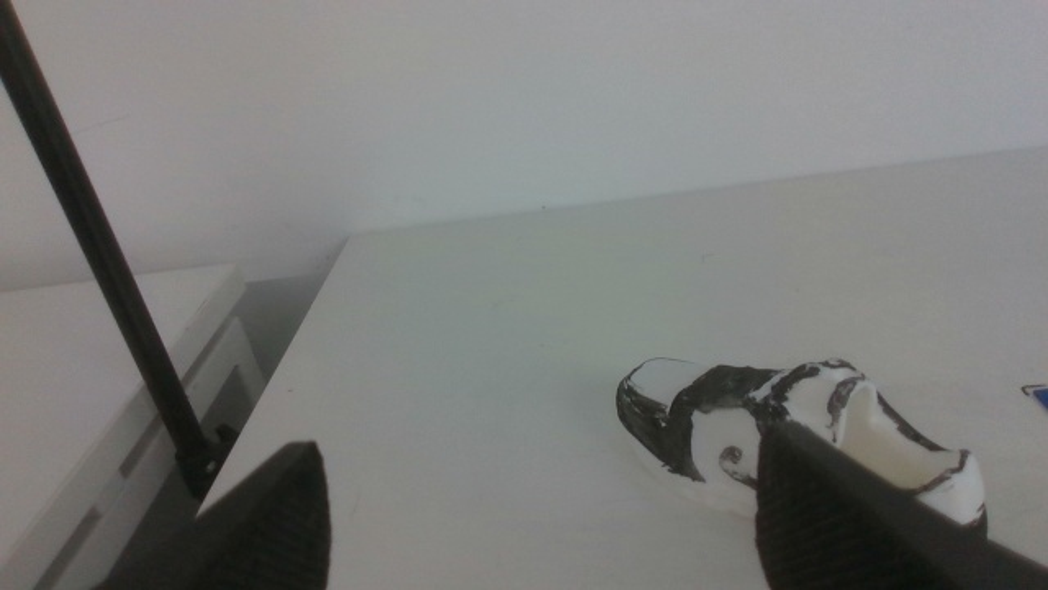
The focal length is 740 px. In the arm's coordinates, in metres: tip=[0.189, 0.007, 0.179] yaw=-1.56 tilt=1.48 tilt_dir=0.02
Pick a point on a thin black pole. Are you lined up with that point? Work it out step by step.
Thin black pole: pixel (113, 281)
Where the gripper would land if lowered vertically: below the image
Error right in the image ≈ -0.255 m
Error up in the image ≈ 0.302 m
Image right, in the arm's axes = (cos(yaw), sin(yaw)) = (cos(-1.56), sin(-1.56)) = (0.011, -1.000)
Image up, in the arm's axes = (-sin(yaw), cos(yaw)) = (1.000, 0.011)
Move = error right × image right + error up × image up = -0.255 × (0.011, -1.000) + 0.302 × (1.000, 0.011) = (0.299, 0.258) m
Target = tip + move = (0.189, 0.007) + (0.299, 0.258) = (0.488, 0.265) m
Length of the move = √(0.299² + 0.258²) = 0.395 m
Lined up (within 0.02 m)? 0.395 ≥ 0.02, so no
